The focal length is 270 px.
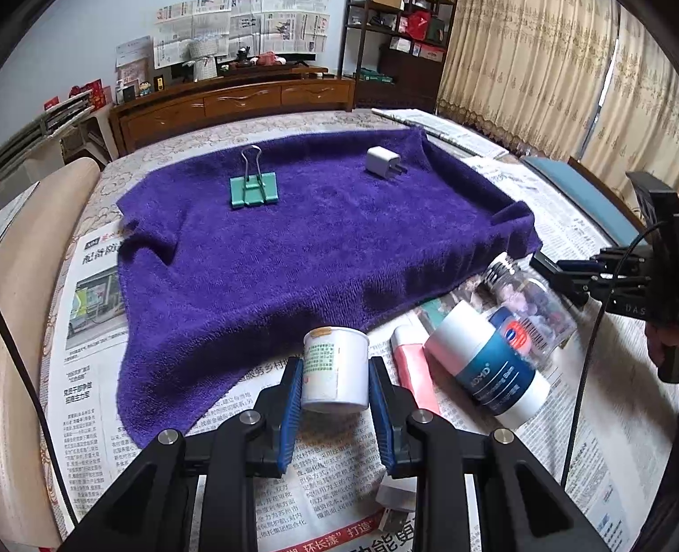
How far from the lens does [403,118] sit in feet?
1.66

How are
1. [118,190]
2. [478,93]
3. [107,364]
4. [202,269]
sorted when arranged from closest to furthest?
[107,364]
[202,269]
[118,190]
[478,93]

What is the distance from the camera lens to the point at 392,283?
14.9 cm

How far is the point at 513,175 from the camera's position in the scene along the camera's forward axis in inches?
15.68

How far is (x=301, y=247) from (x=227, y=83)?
6.459 ft

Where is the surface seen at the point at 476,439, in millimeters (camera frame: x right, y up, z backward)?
(43, -49, -65)

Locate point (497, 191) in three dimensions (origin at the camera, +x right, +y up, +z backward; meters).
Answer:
(0.170, 0.093, -0.251)

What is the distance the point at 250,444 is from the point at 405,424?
0.152ft

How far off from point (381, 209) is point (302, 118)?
32.8 cm

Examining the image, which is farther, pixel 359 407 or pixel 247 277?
pixel 247 277

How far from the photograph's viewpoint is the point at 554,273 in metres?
0.21

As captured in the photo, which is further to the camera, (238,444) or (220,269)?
(220,269)

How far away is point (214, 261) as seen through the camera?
0.18m

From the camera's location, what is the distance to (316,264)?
189mm

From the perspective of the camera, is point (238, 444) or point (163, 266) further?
point (163, 266)

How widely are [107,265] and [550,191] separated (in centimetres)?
66.6

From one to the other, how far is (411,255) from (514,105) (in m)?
2.60

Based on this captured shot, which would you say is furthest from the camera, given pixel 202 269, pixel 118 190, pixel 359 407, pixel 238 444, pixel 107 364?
pixel 118 190

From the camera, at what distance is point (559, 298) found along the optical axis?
0.665 feet

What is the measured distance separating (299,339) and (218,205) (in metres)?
0.16

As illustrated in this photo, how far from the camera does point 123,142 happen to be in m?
1.28

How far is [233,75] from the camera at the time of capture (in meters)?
1.40

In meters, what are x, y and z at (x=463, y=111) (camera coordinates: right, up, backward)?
(1.234, 1.668, -2.190)
